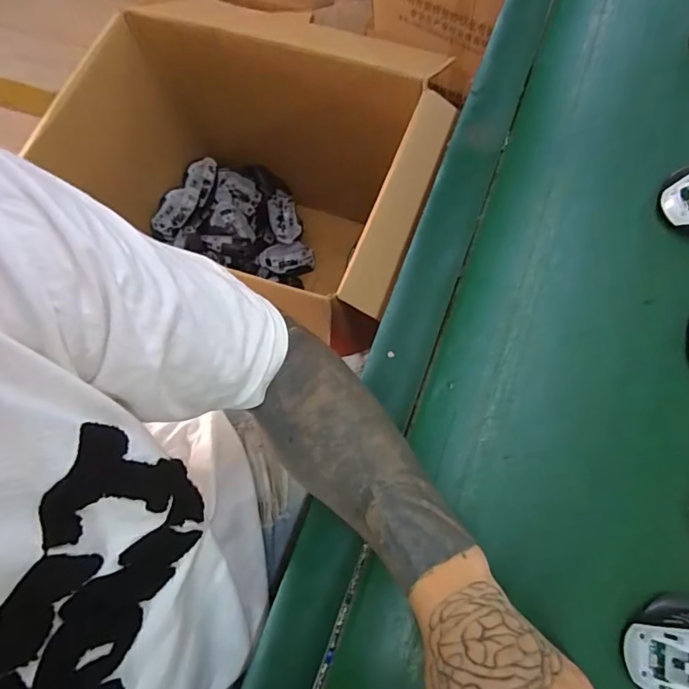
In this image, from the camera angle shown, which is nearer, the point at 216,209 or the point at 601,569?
the point at 601,569

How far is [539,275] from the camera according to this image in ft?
1.35

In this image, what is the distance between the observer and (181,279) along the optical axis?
0.27 metres

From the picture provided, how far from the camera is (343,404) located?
319 millimetres

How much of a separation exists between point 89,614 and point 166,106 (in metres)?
0.80

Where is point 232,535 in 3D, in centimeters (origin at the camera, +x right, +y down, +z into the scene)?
(-11.0, 19.1, 45.6)

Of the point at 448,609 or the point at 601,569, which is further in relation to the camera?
the point at 601,569

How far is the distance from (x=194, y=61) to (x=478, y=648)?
0.85 metres

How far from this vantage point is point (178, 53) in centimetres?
74.9

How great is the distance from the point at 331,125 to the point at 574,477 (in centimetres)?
73.5

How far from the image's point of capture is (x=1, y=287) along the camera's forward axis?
179mm

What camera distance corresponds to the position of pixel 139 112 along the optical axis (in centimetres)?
82.9

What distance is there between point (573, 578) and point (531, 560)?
32mm

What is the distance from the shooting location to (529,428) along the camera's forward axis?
366 mm

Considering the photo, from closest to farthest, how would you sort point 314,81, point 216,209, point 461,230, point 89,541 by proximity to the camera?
1. point 89,541
2. point 461,230
3. point 314,81
4. point 216,209

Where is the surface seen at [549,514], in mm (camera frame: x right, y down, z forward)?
(162, 135, 342)

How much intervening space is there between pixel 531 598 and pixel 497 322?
22.3cm

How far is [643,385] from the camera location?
36.7 cm

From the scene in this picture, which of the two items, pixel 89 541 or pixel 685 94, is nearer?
pixel 89 541

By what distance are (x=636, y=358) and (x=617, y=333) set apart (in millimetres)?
27

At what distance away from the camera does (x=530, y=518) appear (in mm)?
343

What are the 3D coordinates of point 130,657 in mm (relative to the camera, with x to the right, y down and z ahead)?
(-144, 212, 310)

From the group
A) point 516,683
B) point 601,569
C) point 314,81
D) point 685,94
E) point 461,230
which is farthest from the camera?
point 314,81
